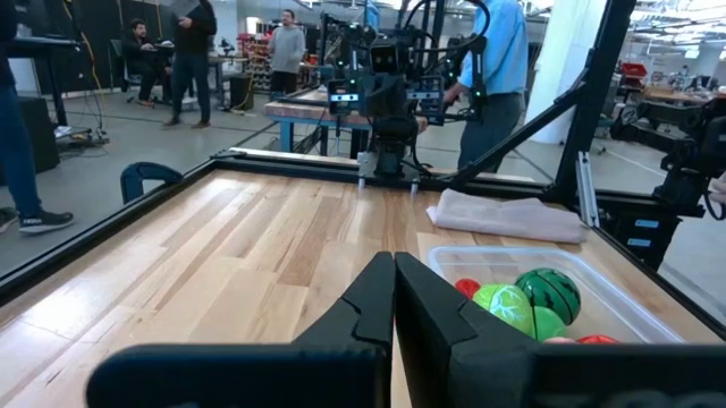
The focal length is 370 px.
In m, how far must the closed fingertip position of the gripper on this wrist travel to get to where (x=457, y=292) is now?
0.032

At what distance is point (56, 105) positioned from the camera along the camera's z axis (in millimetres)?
3382

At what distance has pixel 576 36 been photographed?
3.365 m

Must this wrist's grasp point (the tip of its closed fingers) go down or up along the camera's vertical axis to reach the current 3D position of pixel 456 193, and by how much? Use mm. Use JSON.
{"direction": "up", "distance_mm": 46}

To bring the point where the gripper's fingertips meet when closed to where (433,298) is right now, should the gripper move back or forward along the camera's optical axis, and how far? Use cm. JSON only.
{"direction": "back", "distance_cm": 3.4}

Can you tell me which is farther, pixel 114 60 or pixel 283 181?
pixel 114 60

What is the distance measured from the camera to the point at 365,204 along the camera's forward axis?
26.04 inches

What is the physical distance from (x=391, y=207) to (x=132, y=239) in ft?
1.302

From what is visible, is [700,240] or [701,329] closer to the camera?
[701,329]

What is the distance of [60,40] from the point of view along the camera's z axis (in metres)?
3.182

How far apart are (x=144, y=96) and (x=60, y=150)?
5.622 ft

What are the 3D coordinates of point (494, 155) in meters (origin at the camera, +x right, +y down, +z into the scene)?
(0.259, -0.105, 0.742)

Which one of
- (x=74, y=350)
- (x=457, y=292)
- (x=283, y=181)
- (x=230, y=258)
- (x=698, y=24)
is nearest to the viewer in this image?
(x=457, y=292)

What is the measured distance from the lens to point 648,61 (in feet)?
13.857

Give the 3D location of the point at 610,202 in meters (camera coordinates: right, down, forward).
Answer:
(0.505, -0.011, 0.751)

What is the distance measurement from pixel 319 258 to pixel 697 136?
2.655ft

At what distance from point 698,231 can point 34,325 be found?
409.4 cm

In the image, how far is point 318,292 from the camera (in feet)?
1.299

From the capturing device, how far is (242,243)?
0.476 metres

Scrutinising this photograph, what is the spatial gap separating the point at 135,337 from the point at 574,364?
373mm

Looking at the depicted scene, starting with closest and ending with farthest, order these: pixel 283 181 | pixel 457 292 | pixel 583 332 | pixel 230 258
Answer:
pixel 457 292 → pixel 583 332 → pixel 230 258 → pixel 283 181

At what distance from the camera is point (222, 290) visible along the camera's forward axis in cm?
38.5

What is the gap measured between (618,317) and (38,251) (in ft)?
7.899

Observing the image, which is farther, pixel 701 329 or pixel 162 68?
pixel 162 68

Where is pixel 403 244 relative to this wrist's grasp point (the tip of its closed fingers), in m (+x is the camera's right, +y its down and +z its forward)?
(0.044, 0.034, 0.425)

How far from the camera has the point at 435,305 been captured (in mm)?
72

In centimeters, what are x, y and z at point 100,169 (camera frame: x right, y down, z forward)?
(-213.4, -30.6, 292.1)
